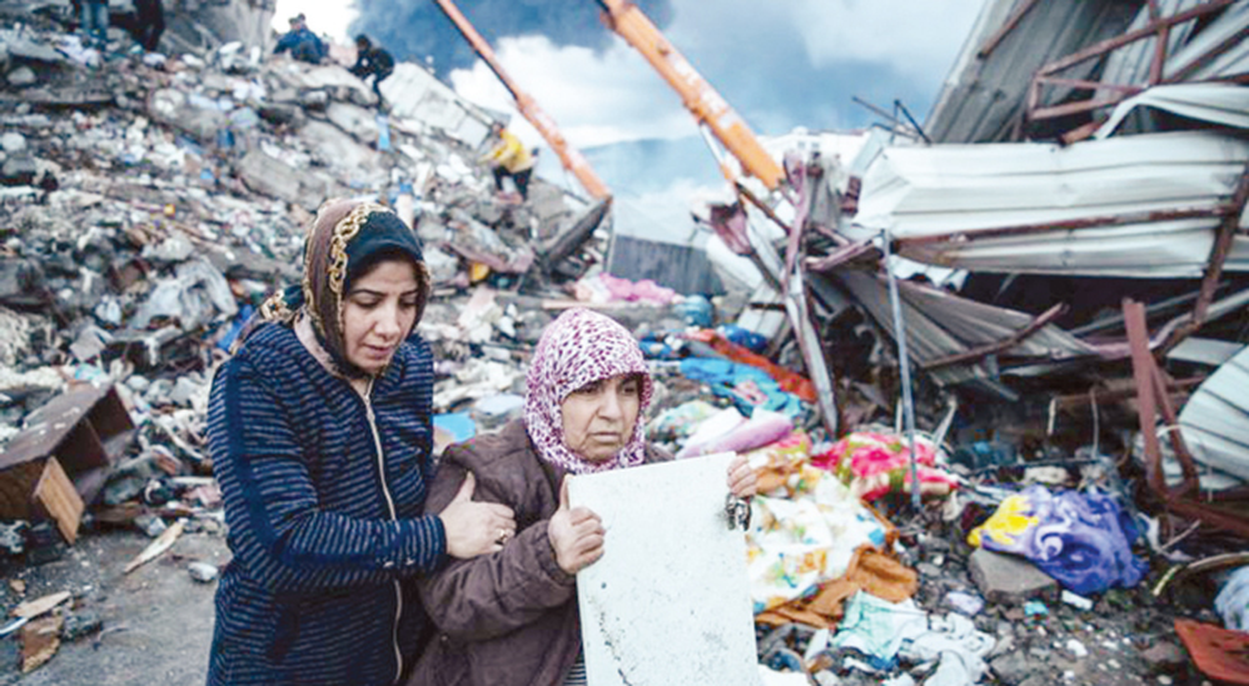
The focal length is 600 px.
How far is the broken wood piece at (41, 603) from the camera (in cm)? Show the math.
Edges: (12, 614), (71, 596)
Physical span ≈ 29.6 cm
Apparent span = √((71 − 12)² + (614 − 596)²) = 62 px
Distance = focal length × physical span / apparent span = 600 × 29.6 / 62 = 286.5 cm
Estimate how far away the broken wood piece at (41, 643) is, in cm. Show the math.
Edges: (62, 615), (21, 671)
Physical span ≈ 31.0 cm
Apparent span = √((62 − 21)² + (671 − 615)²) = 69 px
Distance = focal length × physical span / apparent span = 600 × 31.0 / 69 = 269.6 cm
